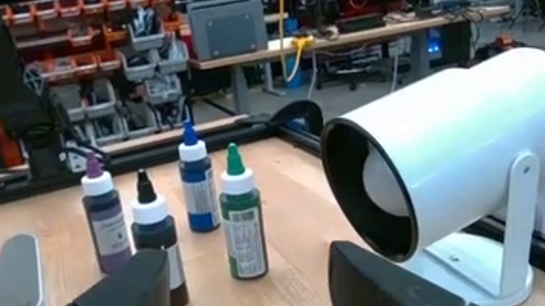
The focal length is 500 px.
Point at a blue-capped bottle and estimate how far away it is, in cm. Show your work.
Pixel: (195, 159)
Edge pixels: (187, 121), (206, 231)
Size in pixels = √((206 - 187)² + (231 - 121)²) = 112 px
Actual size ≈ 12.0 cm
Depth = focal length × actual size / size in pixels = 500 × 12.0 / 112 = 53.6 cm
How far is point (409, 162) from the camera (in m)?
0.291
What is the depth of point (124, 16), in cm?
227.7
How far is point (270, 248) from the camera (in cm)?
48.2
